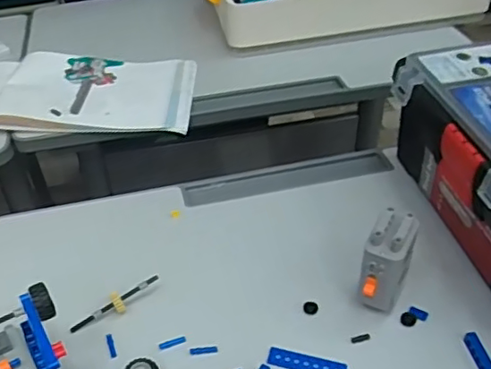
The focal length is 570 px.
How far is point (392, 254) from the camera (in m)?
0.47
